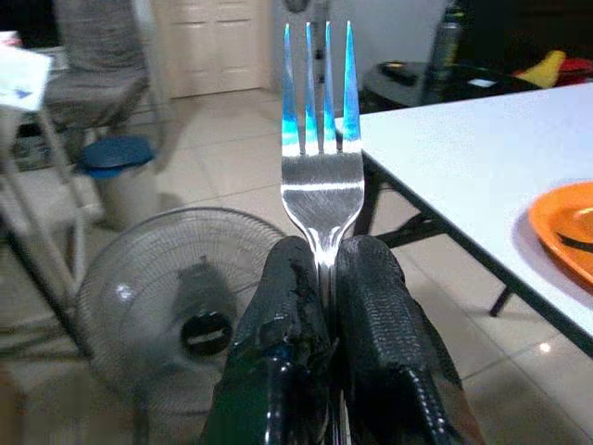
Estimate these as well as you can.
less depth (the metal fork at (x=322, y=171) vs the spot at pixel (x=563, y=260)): the metal fork at (x=322, y=171)
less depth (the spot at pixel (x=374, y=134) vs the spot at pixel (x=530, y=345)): the spot at pixel (x=374, y=134)
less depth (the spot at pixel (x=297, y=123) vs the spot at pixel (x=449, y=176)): the spot at pixel (x=297, y=123)
